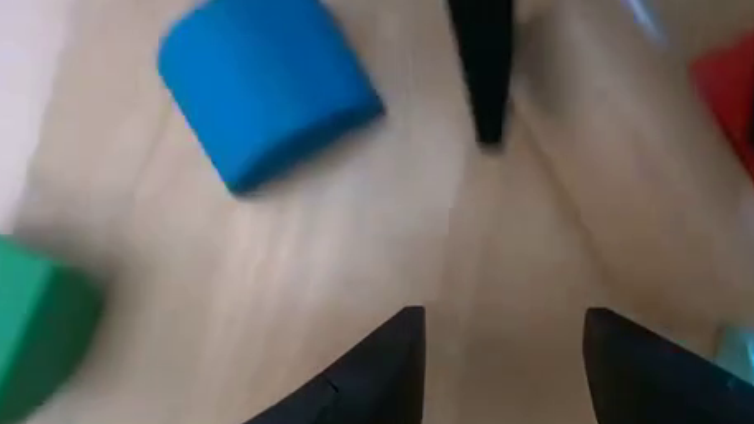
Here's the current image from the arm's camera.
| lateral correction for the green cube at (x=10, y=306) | left |
